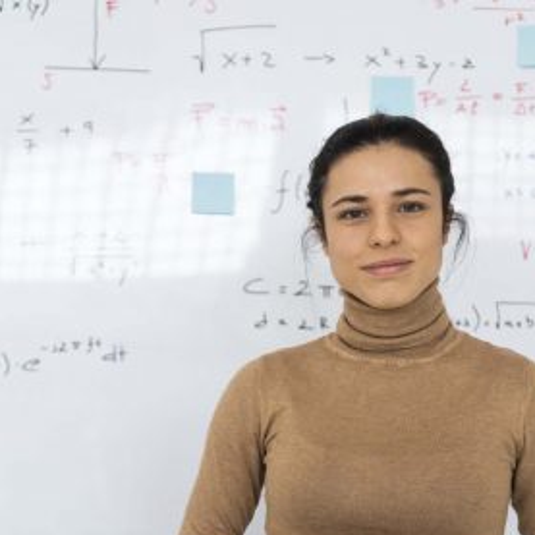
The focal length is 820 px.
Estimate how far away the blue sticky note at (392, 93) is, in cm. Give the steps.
Edge pixels: (370, 95), (415, 95)
Physical size ≈ 7.0 cm
Size in pixels = 415 − 370 = 45 px
Depth = focal length × physical size ÷ size in pixels = 820 × 7.0 ÷ 45 = 127.6 cm
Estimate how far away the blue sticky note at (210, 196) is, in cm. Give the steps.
Edge pixels: (190, 193), (235, 193)
Physical size ≈ 6.9 cm
Size in pixels = 235 − 190 = 45 px
Depth = focal length × physical size ÷ size in pixels = 820 × 6.9 ÷ 45 = 125.7 cm
